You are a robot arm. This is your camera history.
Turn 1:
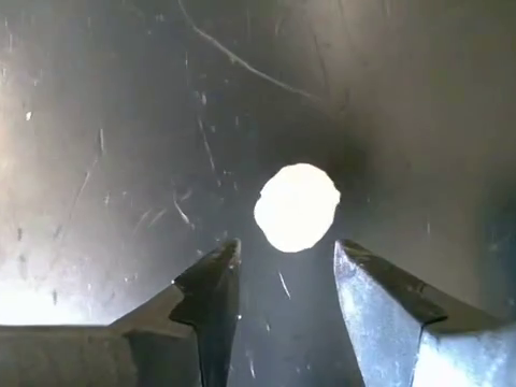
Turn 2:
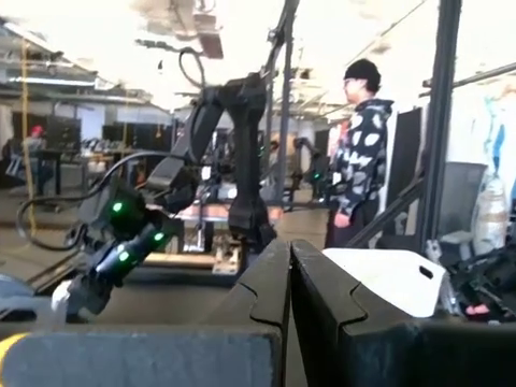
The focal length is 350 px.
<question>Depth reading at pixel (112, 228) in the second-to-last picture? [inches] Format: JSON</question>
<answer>{"value_in": 6.9}</answer>
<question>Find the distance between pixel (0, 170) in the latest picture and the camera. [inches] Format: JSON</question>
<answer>{"value_in": 173.1}</answer>
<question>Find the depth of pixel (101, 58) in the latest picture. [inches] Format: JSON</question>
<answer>{"value_in": 190.5}</answer>
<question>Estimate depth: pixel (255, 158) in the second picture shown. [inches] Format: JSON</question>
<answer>{"value_in": 27.3}</answer>
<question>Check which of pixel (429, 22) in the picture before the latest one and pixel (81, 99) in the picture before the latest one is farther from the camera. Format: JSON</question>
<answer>{"value": "pixel (81, 99) in the picture before the latest one"}</answer>
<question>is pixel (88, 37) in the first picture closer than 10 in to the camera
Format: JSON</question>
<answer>{"value": true}</answer>
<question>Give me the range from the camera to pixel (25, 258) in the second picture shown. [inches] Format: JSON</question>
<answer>{"value_in": 124.1}</answer>
